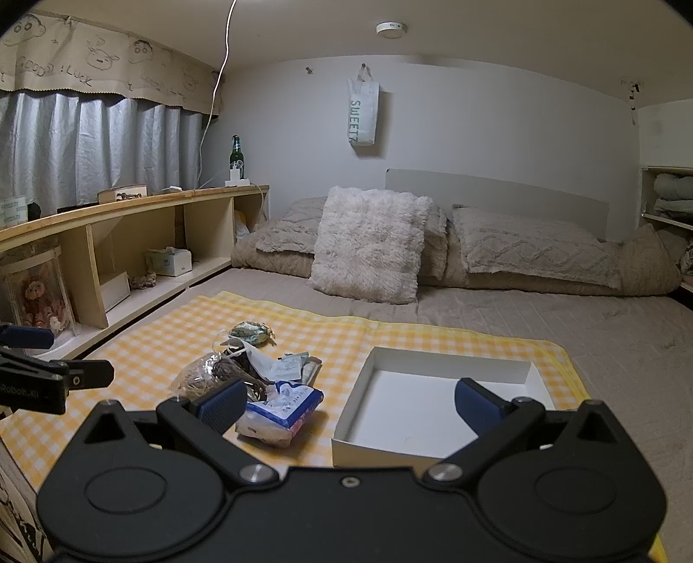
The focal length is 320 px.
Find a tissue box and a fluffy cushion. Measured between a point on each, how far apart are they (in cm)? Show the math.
Tissue box: pixel (169, 260), depth ≈ 95.8 cm
Fluffy cushion: pixel (369, 245), depth ≈ 97.5 cm
Offset in the image plane ≈ 66.9 cm
Depth offset = 97.5 - 95.8 = 1.7 cm
Distance = sqrt(offset in the image plane^2 + depth offset^2) = sqrt(66.9^2 + 1.7^2) = 66.9 cm
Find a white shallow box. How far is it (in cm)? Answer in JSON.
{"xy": [400, 419], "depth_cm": 48.0}
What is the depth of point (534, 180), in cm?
125.1
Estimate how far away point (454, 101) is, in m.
1.192
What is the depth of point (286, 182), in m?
1.443
